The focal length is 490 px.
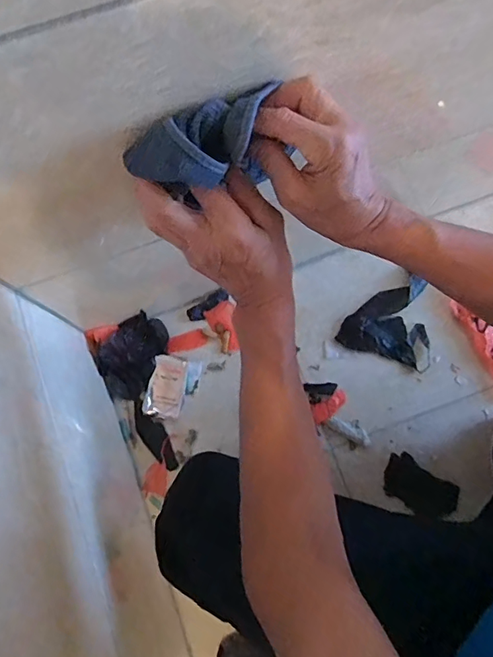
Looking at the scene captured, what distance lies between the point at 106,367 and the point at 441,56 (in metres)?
0.601

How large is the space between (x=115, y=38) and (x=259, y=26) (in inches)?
3.54

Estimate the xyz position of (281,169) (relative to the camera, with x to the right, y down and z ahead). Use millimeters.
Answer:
(26, -118, 364)

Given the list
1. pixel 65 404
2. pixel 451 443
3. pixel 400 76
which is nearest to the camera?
pixel 400 76

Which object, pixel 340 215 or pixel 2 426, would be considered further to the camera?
pixel 2 426

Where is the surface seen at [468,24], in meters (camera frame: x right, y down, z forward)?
(0.170, -0.232, 0.373)

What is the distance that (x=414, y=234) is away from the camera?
1.215ft

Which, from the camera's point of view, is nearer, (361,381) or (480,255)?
(480,255)

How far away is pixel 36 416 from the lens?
0.473 meters

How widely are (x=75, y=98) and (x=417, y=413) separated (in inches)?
25.59

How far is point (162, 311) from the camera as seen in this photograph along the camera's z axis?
811 mm

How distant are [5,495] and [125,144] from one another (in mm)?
278

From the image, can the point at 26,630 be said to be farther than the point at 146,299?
No

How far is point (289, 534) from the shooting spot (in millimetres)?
320

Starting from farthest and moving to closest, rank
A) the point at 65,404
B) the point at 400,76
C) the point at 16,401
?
the point at 65,404 → the point at 16,401 → the point at 400,76

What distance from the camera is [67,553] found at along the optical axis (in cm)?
42.9

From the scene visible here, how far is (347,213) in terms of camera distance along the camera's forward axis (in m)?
0.363

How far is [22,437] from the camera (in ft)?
1.412

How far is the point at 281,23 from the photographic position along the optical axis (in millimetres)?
310

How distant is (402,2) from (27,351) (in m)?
0.450

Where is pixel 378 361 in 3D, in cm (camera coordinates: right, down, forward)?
(21.1, 5.3, 78.0)

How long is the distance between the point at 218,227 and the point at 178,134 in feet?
0.242

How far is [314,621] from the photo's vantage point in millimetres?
286
